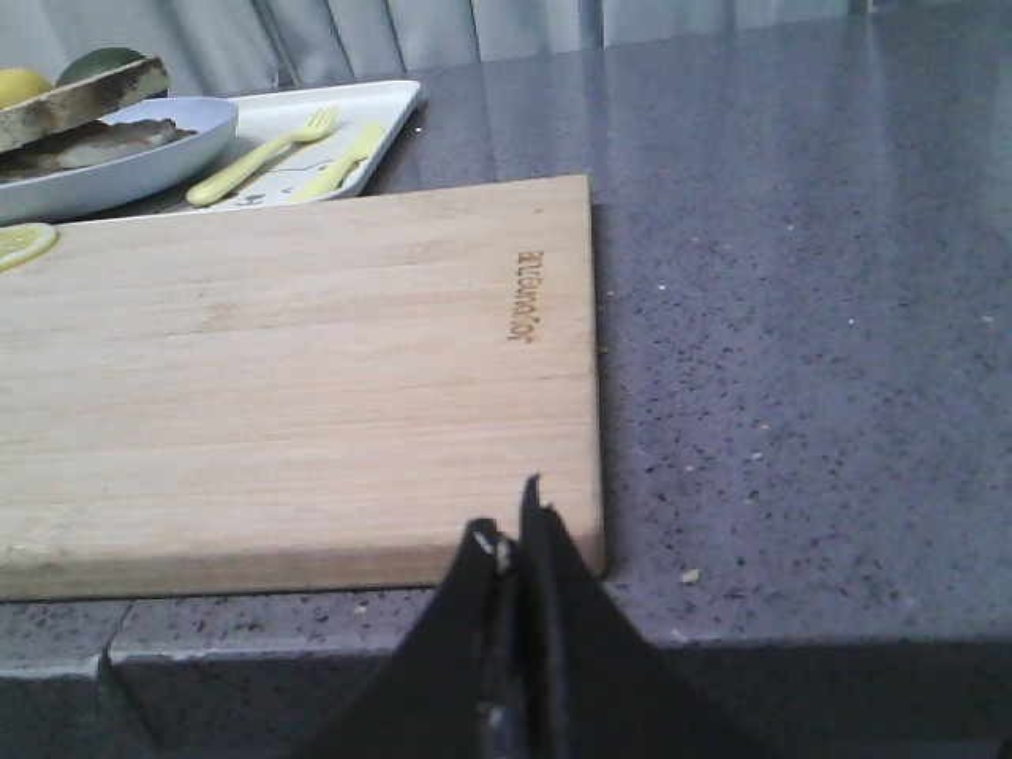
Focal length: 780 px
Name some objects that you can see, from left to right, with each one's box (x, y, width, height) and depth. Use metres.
1. wooden cutting board: [0, 176, 602, 423], 0.242 m
2. white bowl: [0, 96, 237, 129], 0.417 m
3. bread slice: [0, 57, 171, 96], 0.423 m
4. green avocado: [55, 47, 90, 40], 0.585 m
5. white tray: [104, 81, 317, 137], 0.604 m
6. yellow fork: [187, 108, 150, 98], 0.556 m
7. yellow knife: [291, 122, 93, 79], 0.520 m

